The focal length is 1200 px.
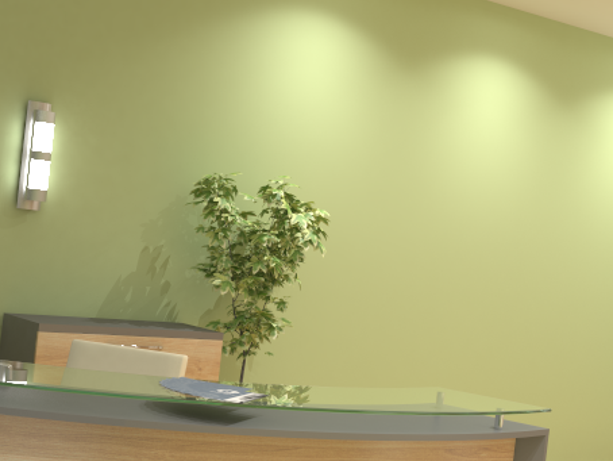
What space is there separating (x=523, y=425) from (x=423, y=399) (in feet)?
1.16

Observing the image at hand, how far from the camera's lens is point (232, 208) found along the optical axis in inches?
268

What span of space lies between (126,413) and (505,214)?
6.06 meters

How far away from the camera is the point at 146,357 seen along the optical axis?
15.3 ft

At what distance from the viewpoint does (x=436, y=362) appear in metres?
8.37

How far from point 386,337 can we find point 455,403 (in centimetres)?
469

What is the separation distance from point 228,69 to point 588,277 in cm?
361

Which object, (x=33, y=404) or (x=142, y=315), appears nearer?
(x=33, y=404)

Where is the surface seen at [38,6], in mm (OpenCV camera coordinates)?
(-1438, -1201, 6461)

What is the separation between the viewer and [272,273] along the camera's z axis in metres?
6.94

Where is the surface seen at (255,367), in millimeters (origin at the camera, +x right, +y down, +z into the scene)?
(-316, 852, 7449)

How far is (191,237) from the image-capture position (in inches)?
280

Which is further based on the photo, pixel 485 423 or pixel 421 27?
pixel 421 27

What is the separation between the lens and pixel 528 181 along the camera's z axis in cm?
880

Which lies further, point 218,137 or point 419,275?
point 419,275

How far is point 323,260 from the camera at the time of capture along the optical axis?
7712 millimetres

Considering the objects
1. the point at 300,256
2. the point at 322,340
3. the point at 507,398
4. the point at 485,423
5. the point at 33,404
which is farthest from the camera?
the point at 507,398

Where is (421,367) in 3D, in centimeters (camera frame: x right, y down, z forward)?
(80, 95, 828)

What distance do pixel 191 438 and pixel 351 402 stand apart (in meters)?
0.46

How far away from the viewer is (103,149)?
6.74 m

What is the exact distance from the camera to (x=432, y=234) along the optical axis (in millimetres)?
8266

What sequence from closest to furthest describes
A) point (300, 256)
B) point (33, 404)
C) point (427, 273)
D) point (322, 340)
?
point (33, 404)
point (300, 256)
point (322, 340)
point (427, 273)

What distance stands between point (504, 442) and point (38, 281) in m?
3.72
